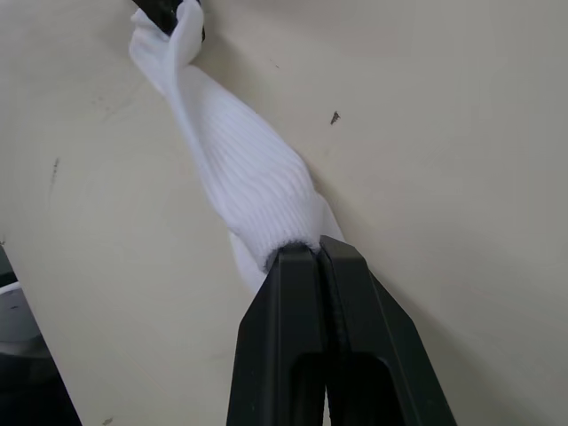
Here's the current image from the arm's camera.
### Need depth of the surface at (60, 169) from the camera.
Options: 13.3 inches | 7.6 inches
7.6 inches

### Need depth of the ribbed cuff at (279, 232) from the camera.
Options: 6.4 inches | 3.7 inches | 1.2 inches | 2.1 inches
3.7 inches

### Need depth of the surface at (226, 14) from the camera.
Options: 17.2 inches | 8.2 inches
8.2 inches

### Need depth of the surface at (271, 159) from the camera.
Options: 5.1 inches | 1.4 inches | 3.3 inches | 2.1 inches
5.1 inches

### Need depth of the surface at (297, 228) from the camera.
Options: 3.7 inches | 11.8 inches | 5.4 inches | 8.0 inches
3.7 inches

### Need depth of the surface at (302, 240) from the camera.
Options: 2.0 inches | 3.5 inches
3.5 inches

